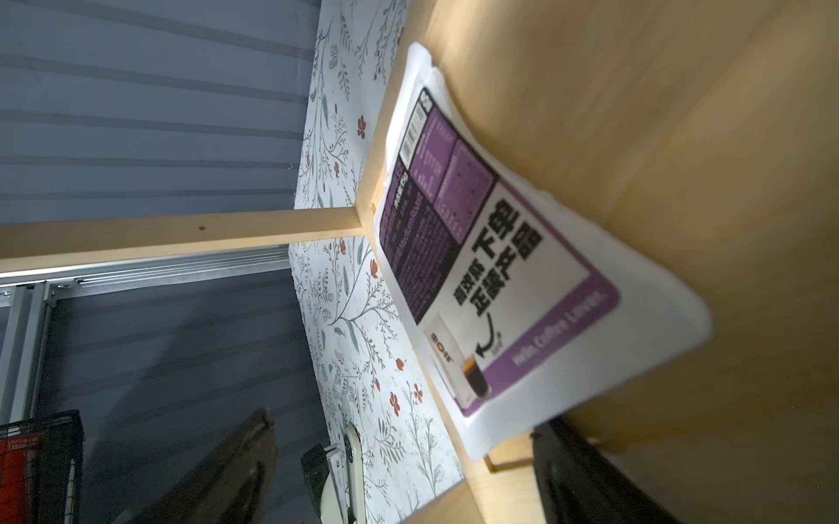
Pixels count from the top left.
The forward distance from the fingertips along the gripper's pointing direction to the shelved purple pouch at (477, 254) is 2.9cm.
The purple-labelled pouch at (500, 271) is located 5.5cm from the end effector's fingertips.
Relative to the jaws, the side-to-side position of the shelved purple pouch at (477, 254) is 2.4cm right.
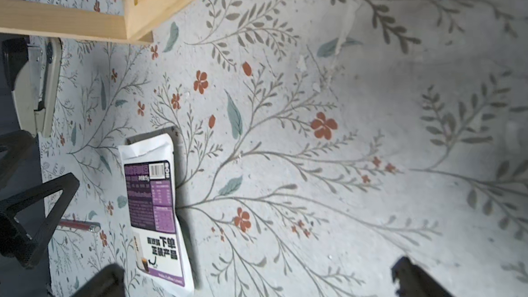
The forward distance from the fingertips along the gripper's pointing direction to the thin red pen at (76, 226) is 23.4cm.
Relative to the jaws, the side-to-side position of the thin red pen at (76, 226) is 25.5cm left.
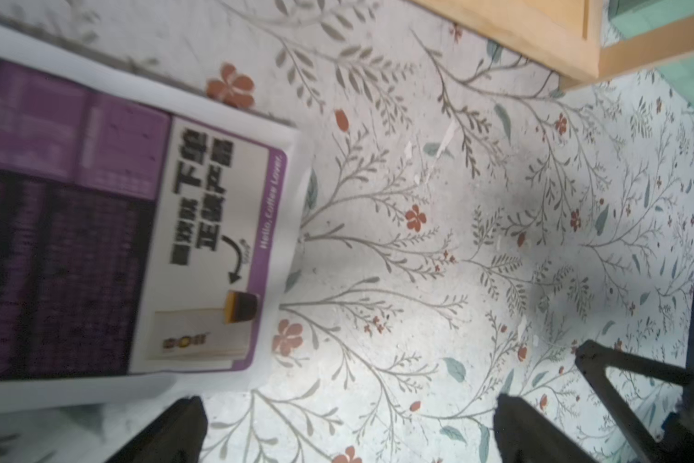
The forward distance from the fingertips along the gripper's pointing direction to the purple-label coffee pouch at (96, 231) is 1.9cm.
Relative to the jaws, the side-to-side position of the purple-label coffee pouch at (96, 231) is 7.3cm left.
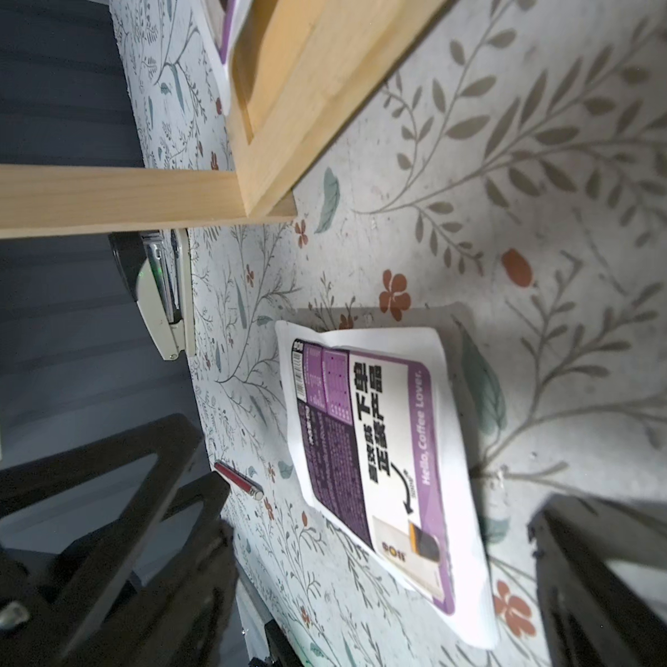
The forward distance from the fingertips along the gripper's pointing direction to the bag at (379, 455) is 4.1cm.
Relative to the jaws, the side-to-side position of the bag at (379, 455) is 0.5cm left.
